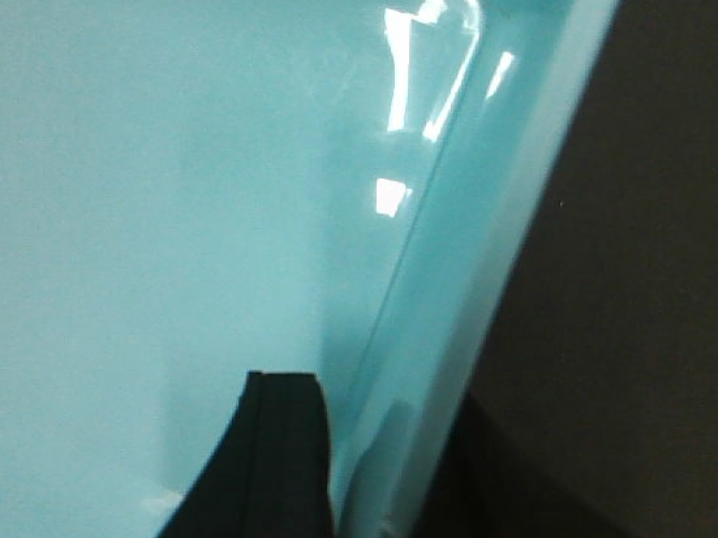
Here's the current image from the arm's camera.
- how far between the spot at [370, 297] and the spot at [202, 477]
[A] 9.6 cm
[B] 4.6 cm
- [A] 9.6 cm
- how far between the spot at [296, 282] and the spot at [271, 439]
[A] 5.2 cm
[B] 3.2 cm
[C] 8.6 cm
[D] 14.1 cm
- [C] 8.6 cm
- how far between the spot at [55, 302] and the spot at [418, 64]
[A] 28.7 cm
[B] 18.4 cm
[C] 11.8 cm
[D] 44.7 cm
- [C] 11.8 cm
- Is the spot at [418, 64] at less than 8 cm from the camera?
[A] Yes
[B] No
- [B] No
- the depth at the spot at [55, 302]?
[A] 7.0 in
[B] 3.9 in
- [A] 7.0 in
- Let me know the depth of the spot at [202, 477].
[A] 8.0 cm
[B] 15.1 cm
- [A] 8.0 cm
